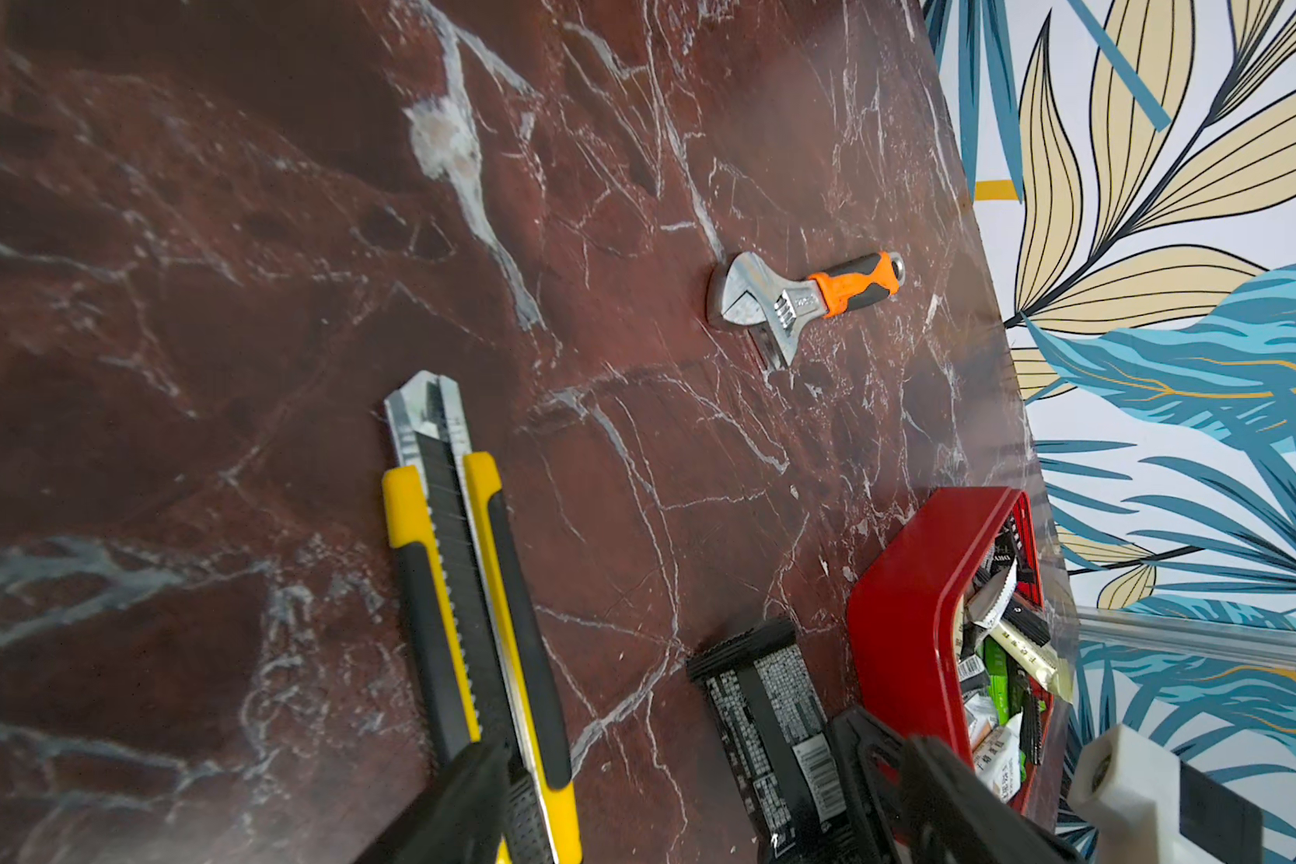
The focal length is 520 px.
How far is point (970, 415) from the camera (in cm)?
48.4
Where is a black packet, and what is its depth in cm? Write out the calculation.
Position in the image: (752, 675)
Edge pixels: (733, 774), (828, 743)
Apparent size = √((828 - 733)² + (774 - 743)²) = 100 px
Actual size ≈ 3.9 cm
Depth = focal length · actual size / apparent size = 520 · 3.9 / 100 = 20.3 cm
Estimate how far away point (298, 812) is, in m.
0.127
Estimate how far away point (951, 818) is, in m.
0.077
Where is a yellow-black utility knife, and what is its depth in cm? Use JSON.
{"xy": [487, 682], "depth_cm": 14.8}
